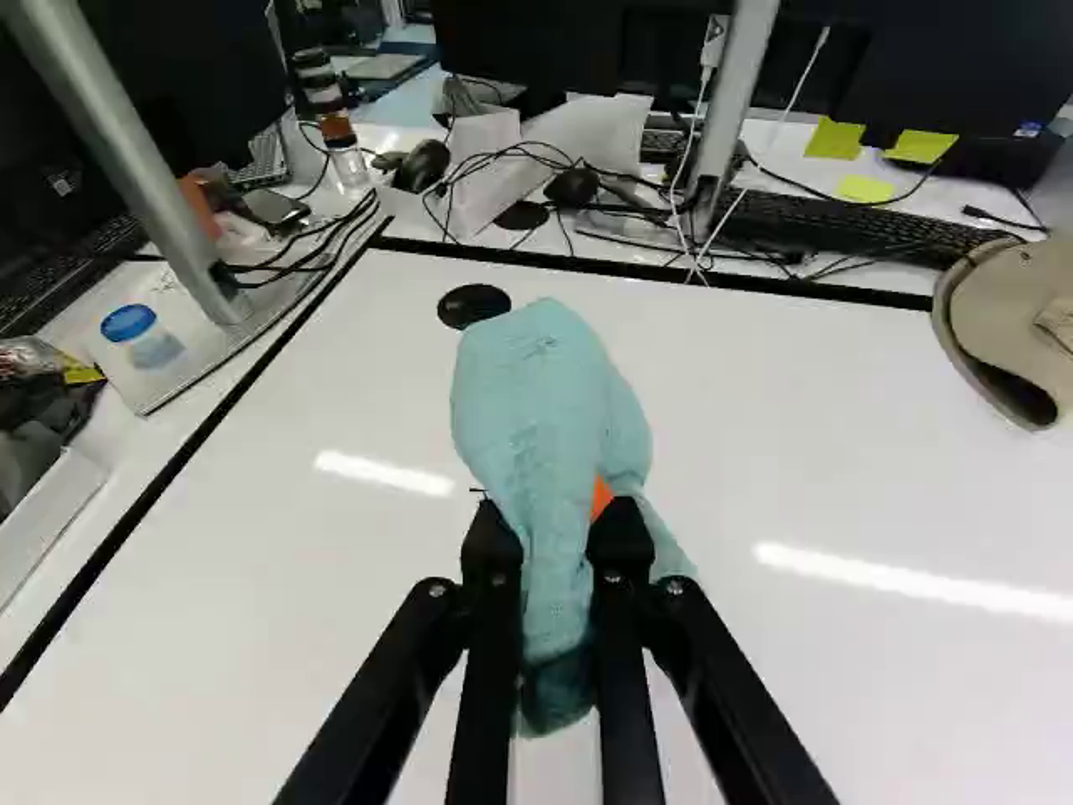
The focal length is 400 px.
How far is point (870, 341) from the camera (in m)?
0.436
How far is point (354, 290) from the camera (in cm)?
48.5
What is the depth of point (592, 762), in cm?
22.0
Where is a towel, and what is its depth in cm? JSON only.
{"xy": [545, 415], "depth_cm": 12.9}
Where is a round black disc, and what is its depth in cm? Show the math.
Location: (471, 302)
Edge pixels: (439, 317), (501, 292)
Size in the image = √((501 - 439)² + (317 - 292)²) = 67 px
True size ≈ 8.0 cm
Depth = focal length · true size / size in the image = 400 · 8.0 / 67 = 47.8 cm
